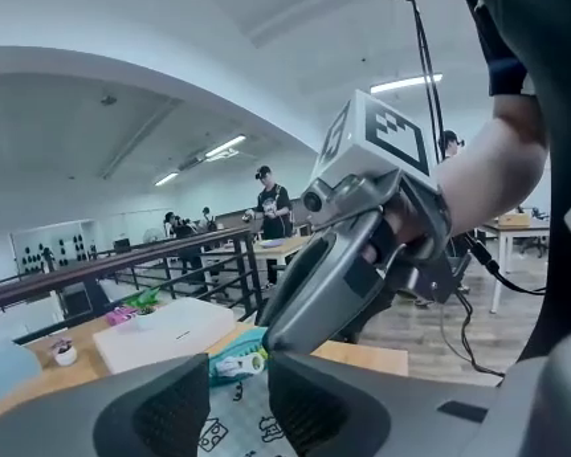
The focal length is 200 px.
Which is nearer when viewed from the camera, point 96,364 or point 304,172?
point 96,364

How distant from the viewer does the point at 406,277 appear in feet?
0.466

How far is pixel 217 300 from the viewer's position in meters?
2.471

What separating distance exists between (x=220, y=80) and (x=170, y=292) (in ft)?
9.137

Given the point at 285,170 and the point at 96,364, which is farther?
the point at 285,170

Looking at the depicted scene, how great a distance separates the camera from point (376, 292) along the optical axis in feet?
0.379

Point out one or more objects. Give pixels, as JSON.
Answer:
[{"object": "zipper pouch", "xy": [240, 443]}]

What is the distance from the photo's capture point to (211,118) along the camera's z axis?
152.14 inches

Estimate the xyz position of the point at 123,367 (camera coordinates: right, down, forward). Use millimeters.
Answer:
(-283, 253, 231)

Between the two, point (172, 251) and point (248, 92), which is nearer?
point (172, 251)

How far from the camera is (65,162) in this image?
294.6 cm

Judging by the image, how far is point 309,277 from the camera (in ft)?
0.404

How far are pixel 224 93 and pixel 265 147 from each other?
156.61 inches

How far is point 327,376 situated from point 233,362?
0.056 m

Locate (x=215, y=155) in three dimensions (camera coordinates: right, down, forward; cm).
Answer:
(-165.3, -184.5, 464.9)

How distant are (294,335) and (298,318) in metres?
0.011

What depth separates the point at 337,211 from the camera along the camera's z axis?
16.2cm

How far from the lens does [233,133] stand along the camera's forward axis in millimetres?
4808
